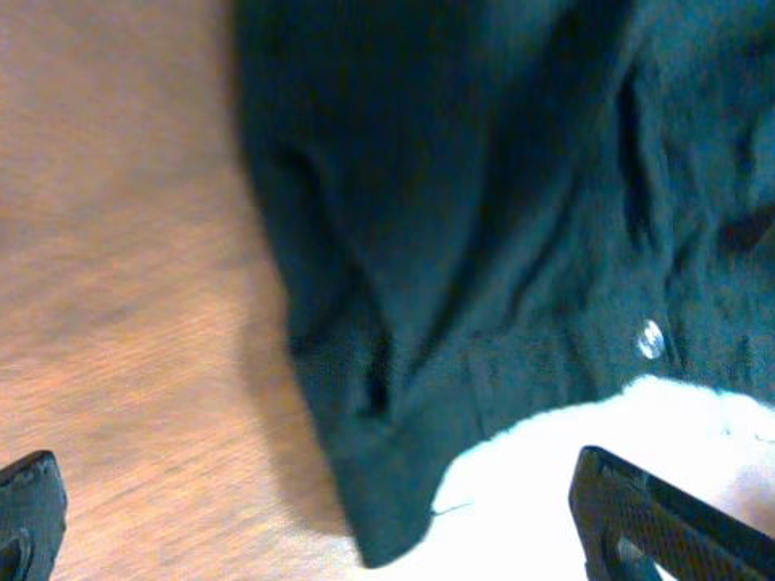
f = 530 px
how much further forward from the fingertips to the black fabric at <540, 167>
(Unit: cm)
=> 18.7
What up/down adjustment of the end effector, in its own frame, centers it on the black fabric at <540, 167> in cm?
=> up: 1.4
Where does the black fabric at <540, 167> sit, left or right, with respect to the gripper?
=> right
